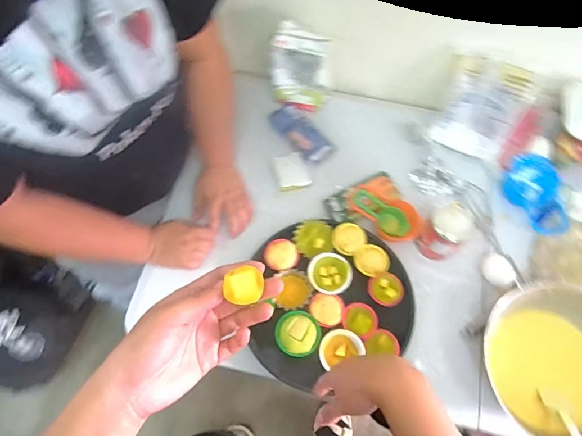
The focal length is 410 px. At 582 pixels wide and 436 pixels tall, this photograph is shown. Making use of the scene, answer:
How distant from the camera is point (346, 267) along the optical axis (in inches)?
27.21

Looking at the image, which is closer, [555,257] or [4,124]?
[4,124]

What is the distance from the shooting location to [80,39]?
45.2 cm

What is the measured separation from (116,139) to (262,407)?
95.4 centimetres

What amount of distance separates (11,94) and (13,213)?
0.494 feet

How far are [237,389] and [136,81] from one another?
0.976m

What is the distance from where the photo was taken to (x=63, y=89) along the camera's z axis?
0.451 meters

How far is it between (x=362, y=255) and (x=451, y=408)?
10.98 inches

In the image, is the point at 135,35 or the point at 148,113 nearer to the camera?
the point at 135,35

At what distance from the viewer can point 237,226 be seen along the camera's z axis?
728 mm

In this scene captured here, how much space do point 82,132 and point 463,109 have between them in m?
0.619

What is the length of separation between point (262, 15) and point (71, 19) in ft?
1.327

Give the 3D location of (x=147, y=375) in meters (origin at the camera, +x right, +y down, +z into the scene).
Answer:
(-0.110, 0.120, 0.311)

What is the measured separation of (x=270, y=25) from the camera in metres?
0.773

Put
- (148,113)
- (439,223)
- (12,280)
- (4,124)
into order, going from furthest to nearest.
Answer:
(12,280) > (439,223) > (148,113) > (4,124)

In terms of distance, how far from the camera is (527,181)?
762 mm

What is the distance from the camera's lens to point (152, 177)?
0.692 m

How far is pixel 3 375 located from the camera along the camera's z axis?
115.2 centimetres

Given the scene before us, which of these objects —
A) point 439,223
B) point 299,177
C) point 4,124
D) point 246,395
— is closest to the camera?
point 4,124

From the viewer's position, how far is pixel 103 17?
1.425 ft

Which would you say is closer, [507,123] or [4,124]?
[4,124]

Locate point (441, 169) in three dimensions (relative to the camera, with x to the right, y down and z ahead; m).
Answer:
(0.274, -0.088, 0.746)

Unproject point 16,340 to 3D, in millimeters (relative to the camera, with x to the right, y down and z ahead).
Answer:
(-737, 330, 1099)
